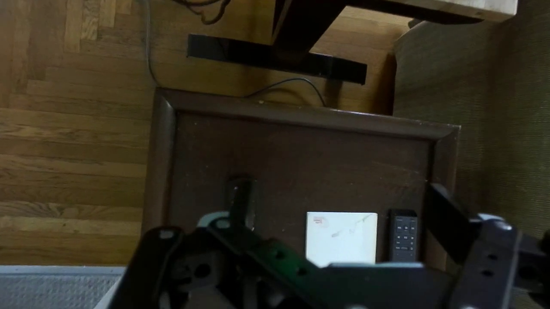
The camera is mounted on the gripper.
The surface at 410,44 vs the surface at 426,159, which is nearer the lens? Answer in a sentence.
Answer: The surface at 426,159 is closest.
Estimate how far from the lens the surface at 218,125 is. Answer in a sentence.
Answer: It's about 51.2cm away.
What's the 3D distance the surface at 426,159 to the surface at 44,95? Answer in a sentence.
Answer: I'd say 124.6cm.
